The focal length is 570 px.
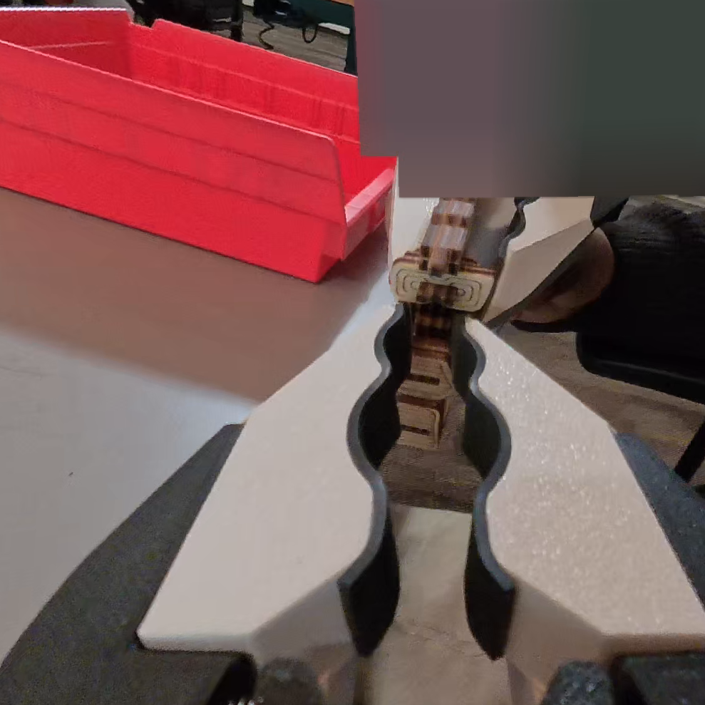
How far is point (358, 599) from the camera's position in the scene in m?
0.069

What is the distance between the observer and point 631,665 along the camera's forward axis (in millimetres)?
57

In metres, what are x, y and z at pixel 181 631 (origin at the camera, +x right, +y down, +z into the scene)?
(-0.018, 0.032, 0.068)

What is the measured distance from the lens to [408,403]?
0.492 ft

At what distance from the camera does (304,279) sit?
16.26 inches

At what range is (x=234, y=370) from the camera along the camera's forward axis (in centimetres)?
32.2

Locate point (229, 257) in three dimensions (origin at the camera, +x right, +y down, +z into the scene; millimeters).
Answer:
(-80, -65, 428)

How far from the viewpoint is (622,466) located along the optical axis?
0.081m

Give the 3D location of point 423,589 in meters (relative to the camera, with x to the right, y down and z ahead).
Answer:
(0.030, 0.094, 0.220)

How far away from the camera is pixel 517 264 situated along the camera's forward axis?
16.0cm

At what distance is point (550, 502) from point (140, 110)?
37.5cm

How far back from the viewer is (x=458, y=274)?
5.22 inches

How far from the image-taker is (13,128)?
1.383 feet
